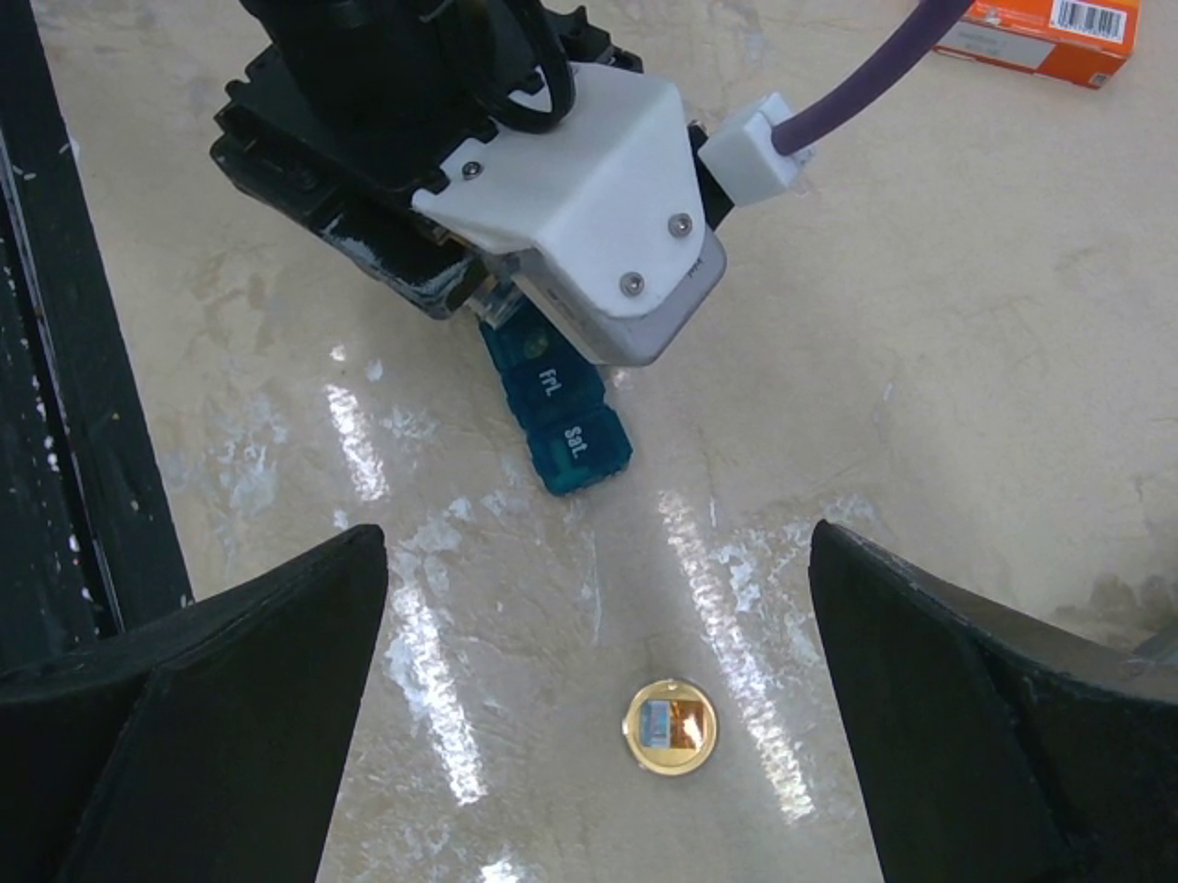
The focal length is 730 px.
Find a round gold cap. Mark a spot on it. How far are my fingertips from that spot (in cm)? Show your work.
Where the fingertips would meet: pixel (596, 540), depth ≈ 14.9 cm
Round gold cap: pixel (669, 727), depth ≈ 28.8 cm
Ahead = object depth - fingertip depth = 28.8 - 14.9 = 13.9 cm
Right of the fingertips ≈ 2.8 cm
Down from the fingertips ≈ 9.2 cm
Straight-line distance = sqrt(ahead^2 + right^2 + down^2) = sqrt(13.9^2 + 2.8^2 + 9.2^2) = 16.9 cm
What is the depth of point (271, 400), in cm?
33.4
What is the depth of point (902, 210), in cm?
35.1
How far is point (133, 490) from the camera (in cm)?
32.6
